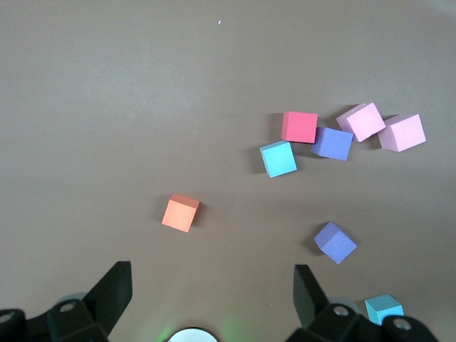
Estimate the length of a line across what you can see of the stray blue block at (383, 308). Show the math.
Physical size ~ 7.9 cm
Edges: (368, 314), (399, 303)
Size in pixels = sqrt((399 - 368)**2 + (314 - 303)**2) = 33 px
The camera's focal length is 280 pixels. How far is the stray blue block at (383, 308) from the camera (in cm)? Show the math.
Depth = focal length * physical size / size in pixels = 280 * 7.9 / 33 = 67.0 cm
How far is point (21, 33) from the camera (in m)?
0.60
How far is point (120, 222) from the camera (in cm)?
67.6
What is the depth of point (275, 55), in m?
0.60
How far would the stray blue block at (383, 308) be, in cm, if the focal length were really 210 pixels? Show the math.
Depth = focal length * physical size / size in pixels = 210 * 7.9 / 33 = 50.3 cm
